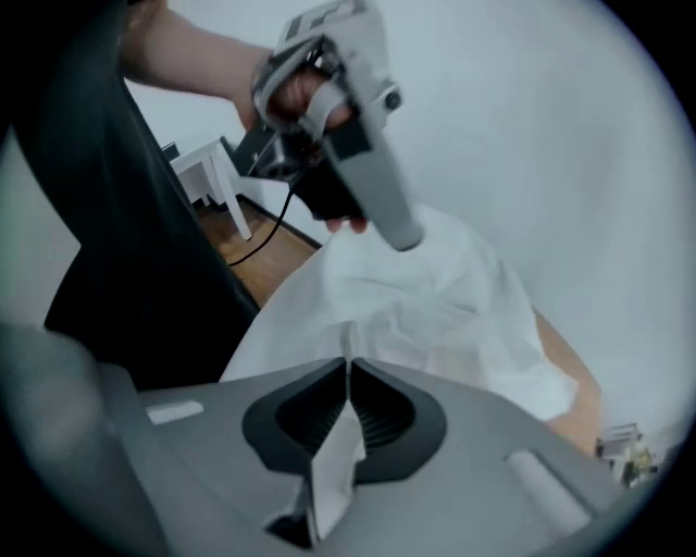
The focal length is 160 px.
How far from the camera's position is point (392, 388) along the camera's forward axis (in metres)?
0.073

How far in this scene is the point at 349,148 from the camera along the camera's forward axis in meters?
0.072

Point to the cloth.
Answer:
[435,295]

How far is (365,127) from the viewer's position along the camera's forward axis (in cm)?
6.6
